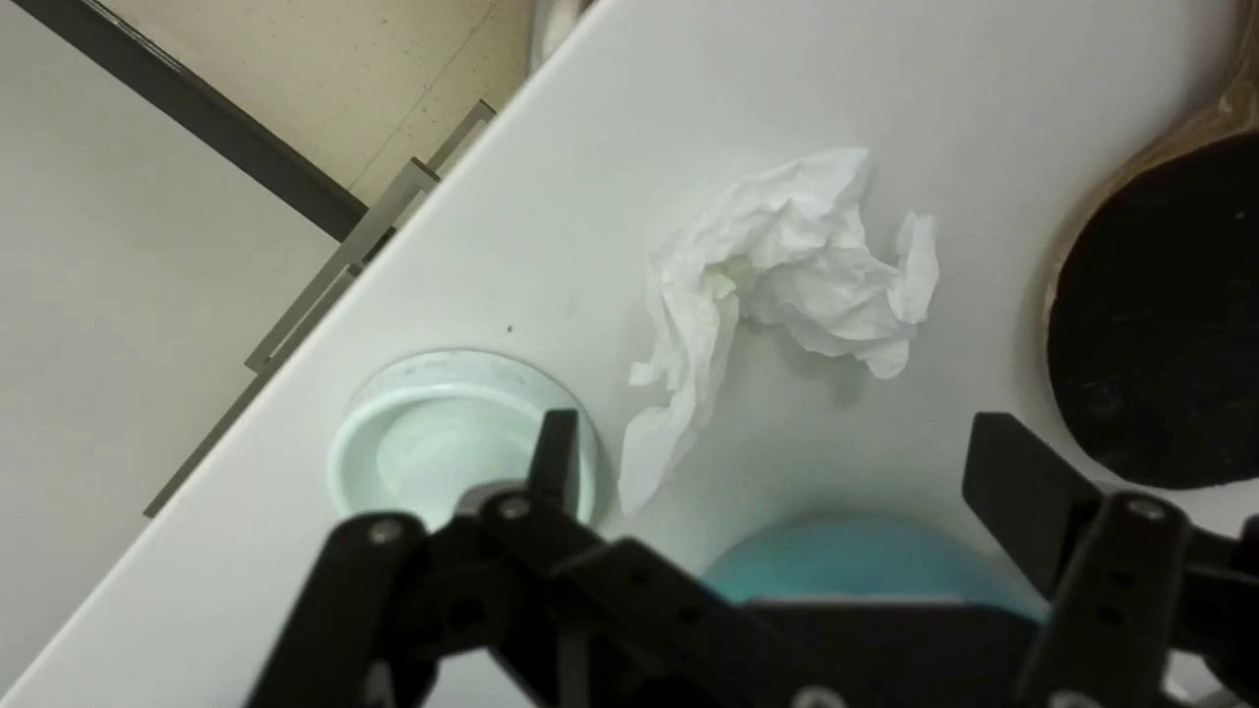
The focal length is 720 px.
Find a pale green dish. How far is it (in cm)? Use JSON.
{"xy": [438, 434], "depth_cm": 26.3}
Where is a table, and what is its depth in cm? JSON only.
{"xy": [551, 247], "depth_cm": 23.8}
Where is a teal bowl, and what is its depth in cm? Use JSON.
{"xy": [866, 560], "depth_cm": 24.9}
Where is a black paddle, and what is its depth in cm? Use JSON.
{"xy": [1166, 324], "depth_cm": 24.9}
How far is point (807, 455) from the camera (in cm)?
28.8
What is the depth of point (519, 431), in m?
0.26
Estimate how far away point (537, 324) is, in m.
0.25
